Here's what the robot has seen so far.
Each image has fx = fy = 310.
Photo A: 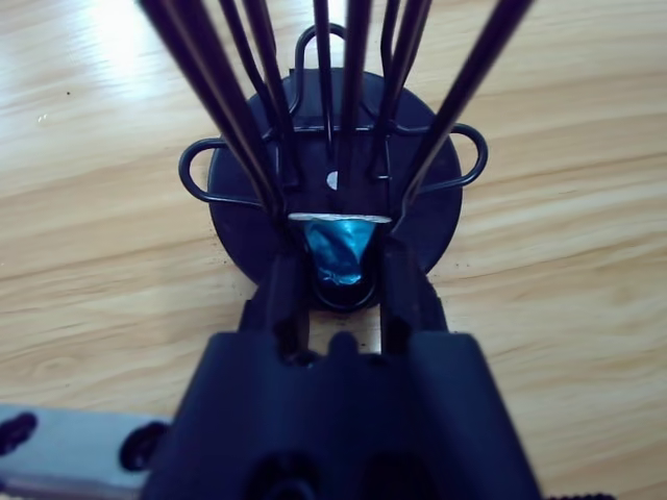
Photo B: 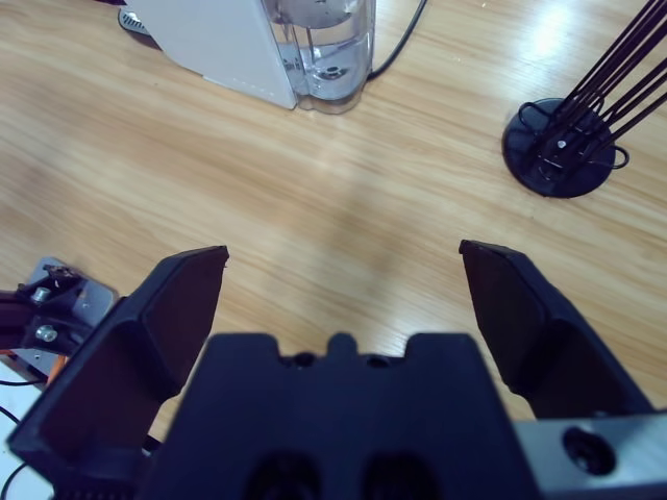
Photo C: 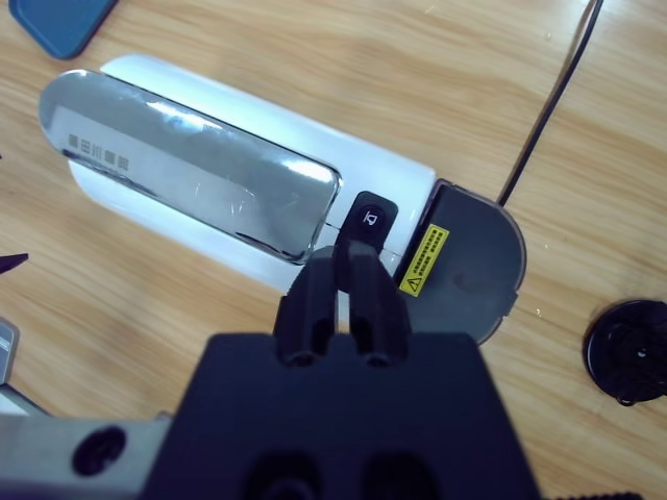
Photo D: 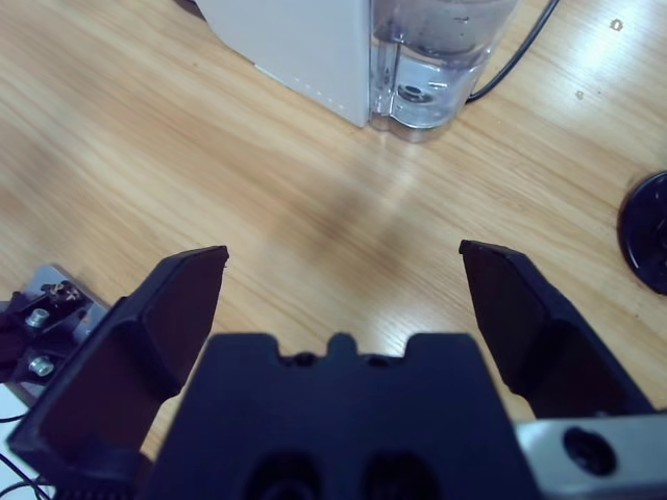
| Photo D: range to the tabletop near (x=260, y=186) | 0.29 m. |
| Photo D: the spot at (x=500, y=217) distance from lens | 0.27 m. |
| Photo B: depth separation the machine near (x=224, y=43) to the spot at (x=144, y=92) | 0.09 m. |
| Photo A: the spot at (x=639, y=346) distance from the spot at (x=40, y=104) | 0.30 m. |
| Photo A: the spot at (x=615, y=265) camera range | 0.14 m. |
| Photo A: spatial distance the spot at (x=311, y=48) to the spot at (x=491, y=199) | 0.11 m. |
